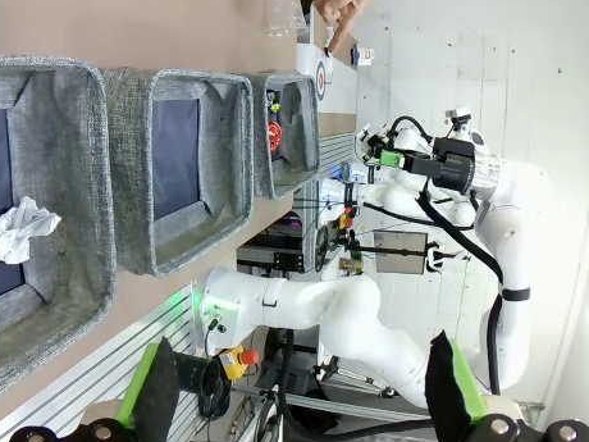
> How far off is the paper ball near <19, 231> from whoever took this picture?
343 millimetres
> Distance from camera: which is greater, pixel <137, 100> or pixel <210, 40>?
pixel <210, 40>
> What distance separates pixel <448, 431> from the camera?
111 millimetres
